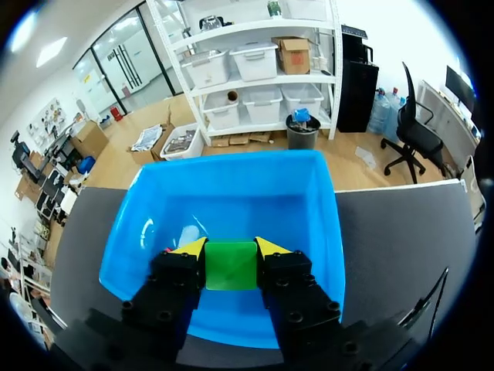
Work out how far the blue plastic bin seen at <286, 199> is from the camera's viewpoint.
About 0.196 meters.
